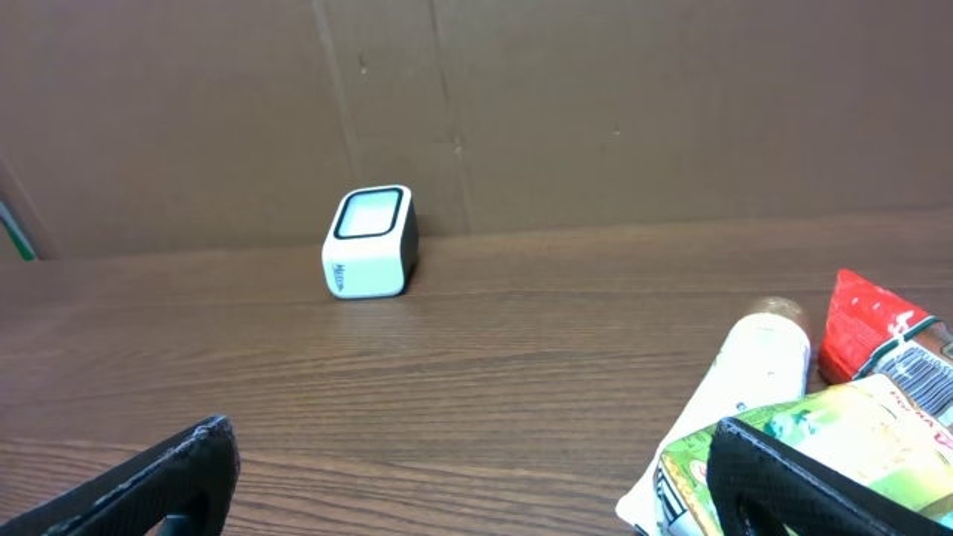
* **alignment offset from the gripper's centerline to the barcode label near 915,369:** right: 24.3cm / down: 9.1cm
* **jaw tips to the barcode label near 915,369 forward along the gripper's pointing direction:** 14.6cm
